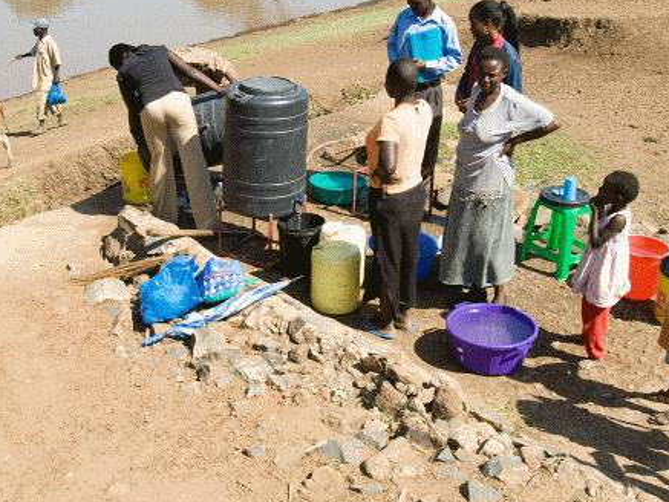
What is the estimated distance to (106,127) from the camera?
9.91 metres

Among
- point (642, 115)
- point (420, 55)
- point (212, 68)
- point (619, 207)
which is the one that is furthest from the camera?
point (642, 115)

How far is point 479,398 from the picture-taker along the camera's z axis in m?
4.96

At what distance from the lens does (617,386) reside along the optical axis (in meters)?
5.36

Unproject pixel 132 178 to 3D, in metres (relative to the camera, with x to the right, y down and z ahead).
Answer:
(-1.82, -0.65, 7.09)

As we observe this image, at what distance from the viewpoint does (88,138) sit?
950 centimetres

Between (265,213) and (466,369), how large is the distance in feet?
6.59

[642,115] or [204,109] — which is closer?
[204,109]

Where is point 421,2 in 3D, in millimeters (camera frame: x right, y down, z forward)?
(686, -1965, 6282)

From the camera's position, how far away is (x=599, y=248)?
17.1ft

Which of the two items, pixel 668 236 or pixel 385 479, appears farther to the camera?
pixel 668 236

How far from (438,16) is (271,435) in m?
3.76

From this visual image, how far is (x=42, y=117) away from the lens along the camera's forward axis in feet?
34.0

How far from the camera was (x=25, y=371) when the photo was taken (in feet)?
16.1

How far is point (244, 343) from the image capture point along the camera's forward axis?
5.12 meters

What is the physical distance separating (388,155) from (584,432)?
1985mm

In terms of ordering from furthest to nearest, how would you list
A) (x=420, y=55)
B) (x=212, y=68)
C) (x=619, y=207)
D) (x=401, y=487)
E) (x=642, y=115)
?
1. (x=642, y=115)
2. (x=212, y=68)
3. (x=420, y=55)
4. (x=619, y=207)
5. (x=401, y=487)

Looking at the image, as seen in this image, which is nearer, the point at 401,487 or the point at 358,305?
the point at 401,487

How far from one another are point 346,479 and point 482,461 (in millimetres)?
675

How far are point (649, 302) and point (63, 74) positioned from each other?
472 inches

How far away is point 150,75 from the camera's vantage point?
6173 mm

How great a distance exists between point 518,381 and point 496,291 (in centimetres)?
74

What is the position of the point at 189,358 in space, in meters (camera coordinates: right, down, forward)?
(-0.90, 0.66, 4.98)
